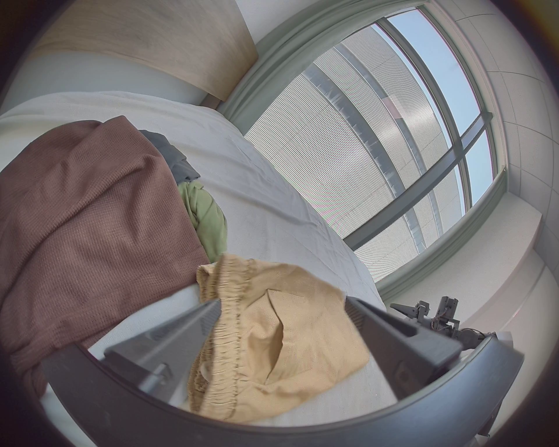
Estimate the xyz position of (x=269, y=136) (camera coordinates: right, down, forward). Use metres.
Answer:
(-0.071, -0.651, 1.013)

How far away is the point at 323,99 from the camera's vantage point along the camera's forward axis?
2.853 ft

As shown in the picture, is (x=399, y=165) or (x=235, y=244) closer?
(x=235, y=244)

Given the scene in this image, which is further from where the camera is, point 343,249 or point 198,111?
point 343,249

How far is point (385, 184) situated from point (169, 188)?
4.938 ft

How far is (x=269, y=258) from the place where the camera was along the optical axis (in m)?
0.320

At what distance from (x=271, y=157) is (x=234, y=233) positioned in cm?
95.9

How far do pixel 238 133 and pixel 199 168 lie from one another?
2.289ft

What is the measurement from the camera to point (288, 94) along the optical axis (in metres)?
0.864

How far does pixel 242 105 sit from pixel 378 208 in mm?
1415

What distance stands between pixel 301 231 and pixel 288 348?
0.447 metres

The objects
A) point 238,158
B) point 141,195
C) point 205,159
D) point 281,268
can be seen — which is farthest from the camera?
point 238,158

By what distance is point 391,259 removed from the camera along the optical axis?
1422mm

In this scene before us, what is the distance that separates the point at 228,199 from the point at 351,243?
1.349 metres

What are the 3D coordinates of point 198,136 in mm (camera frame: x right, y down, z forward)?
(-257, -278, 400)

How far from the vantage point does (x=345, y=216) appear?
1.329 m

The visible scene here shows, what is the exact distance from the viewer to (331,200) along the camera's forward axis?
125.3 cm

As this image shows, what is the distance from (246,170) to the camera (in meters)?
0.527

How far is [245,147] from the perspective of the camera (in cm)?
74.8

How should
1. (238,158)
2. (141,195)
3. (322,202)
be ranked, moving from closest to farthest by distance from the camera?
(141,195), (238,158), (322,202)

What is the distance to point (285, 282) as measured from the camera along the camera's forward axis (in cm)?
19.3

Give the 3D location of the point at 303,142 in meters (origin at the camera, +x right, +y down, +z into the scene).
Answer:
(0.181, -0.607, 1.030)

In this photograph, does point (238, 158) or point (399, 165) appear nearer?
point (238, 158)
